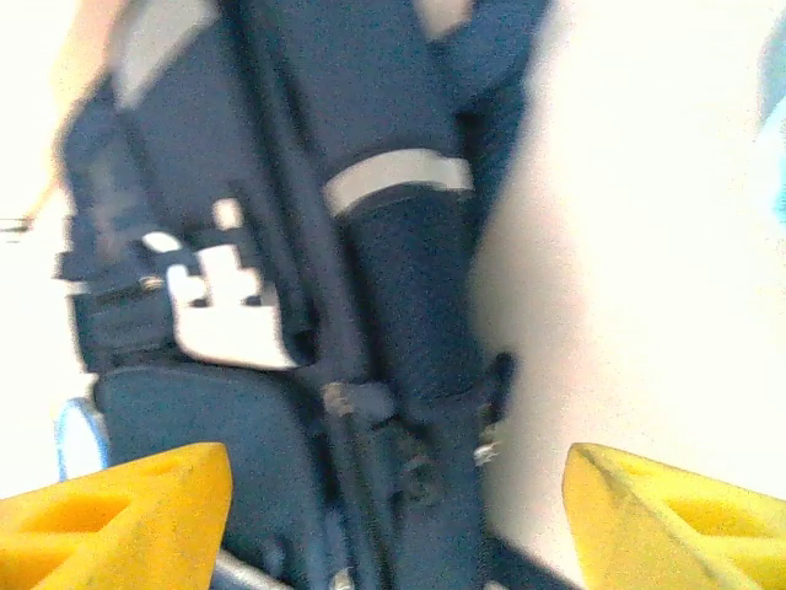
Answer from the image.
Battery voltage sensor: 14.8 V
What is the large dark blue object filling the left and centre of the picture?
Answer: A bag with straps
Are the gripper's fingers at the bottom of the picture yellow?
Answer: Yes, both gripper fingers are yellow.
tcp to the bag seen at column 382, row 283 along the approach axis, how far
Answer: Around 7.9 cm to go.
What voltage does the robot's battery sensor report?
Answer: 14.8 V
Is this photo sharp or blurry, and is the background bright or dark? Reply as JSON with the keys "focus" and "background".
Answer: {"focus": "blurry", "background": "bright"}
Tell me the sideways distance I'd have to cover to line up with the bag seen at column 382, row 283.
Answer: That's 0.5 cm left.
